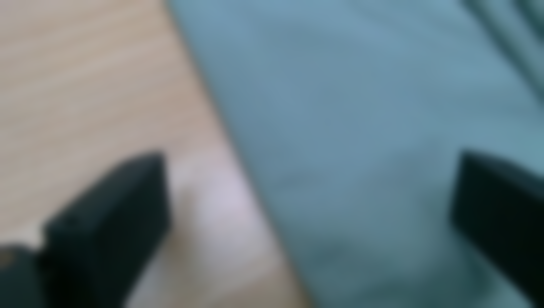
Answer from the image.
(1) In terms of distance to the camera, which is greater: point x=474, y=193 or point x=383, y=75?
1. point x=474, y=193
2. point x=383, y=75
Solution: 2
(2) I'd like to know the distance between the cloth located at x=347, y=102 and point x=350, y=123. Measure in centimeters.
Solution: 0.9 centimetres.
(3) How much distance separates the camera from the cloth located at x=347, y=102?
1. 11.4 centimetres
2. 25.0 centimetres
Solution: 1
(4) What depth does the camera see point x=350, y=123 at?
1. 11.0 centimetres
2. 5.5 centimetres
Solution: 1
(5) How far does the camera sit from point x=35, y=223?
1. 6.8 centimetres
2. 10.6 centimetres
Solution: 2
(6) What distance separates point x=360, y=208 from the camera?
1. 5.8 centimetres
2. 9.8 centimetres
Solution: 2
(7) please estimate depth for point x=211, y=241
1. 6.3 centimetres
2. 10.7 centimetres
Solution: 2
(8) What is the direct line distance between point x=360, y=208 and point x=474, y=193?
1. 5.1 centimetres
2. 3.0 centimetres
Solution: 2
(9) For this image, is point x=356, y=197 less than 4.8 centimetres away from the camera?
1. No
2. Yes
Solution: 1
